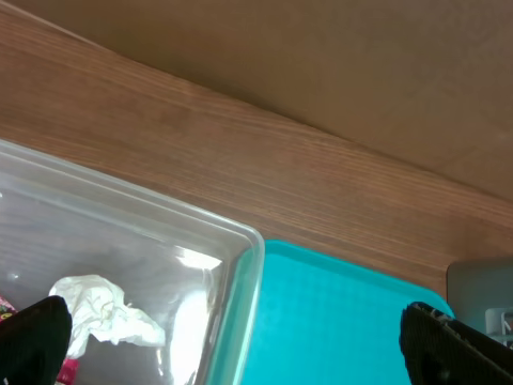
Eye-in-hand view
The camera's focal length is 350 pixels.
With respect to the gripper tips, the lateral displacement of the white tissue is 11.1 centimeters left.
From the end effector fingertips to the large teal tray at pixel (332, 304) it is 36.7 centimeters.
Relative to where the jaws point in the wrist view, the white tissue is 17.5 centimeters down.
The white tissue lies ahead of the gripper tips, along the gripper axis, by 16.3 centimeters.
